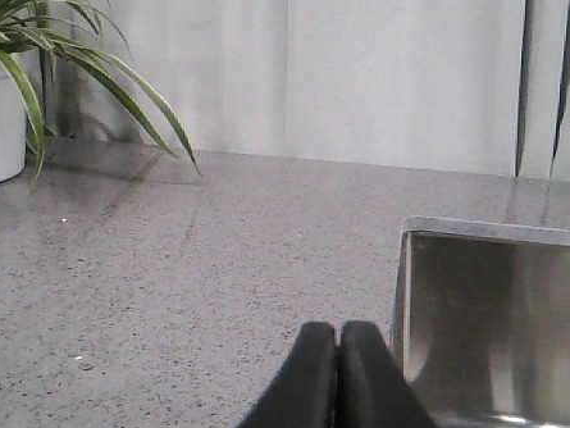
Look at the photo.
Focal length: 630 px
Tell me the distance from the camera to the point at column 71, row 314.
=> 40.7 cm.
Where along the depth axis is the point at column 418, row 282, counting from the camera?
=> 60.5 cm.
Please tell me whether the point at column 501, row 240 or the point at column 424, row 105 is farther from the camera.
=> The point at column 424, row 105.
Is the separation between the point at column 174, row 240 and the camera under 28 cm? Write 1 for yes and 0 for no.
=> 0
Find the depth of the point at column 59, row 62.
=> 81.8 cm.
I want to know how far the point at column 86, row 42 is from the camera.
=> 80.3 cm.
